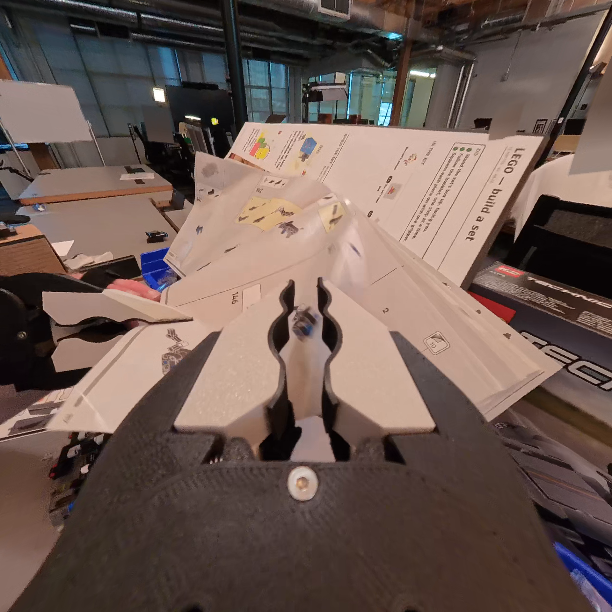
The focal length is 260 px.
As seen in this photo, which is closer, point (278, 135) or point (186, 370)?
point (186, 370)

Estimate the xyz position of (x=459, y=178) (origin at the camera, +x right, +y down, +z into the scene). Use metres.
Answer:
(0.151, -0.126, 0.253)

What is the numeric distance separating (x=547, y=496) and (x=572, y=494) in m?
0.02

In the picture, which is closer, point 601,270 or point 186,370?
point 186,370

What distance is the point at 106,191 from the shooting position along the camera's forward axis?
5.034ft

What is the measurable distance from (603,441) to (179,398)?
0.925 feet

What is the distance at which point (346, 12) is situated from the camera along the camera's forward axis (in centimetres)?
428.2

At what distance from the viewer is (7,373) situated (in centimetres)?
18.9

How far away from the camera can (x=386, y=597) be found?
0.04 meters

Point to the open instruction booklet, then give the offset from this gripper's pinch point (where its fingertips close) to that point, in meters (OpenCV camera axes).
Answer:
(251, 265), offset (-0.051, -0.023, 0.085)

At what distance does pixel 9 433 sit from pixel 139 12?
7.74 meters

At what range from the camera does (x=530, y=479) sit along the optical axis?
23.0 centimetres

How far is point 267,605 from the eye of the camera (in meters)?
0.04

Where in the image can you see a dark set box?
(546,298)

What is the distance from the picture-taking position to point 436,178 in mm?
264

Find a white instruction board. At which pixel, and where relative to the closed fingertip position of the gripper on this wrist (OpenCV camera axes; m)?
[430, 185], offset (0.128, -0.110, 0.113)

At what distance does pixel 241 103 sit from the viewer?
87.6 cm

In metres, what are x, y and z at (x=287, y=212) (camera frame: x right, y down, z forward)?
(-0.022, -0.111, 0.303)

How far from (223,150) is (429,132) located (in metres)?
2.44

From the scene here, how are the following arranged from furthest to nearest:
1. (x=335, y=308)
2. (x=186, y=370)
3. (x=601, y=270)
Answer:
(x=601, y=270) → (x=335, y=308) → (x=186, y=370)
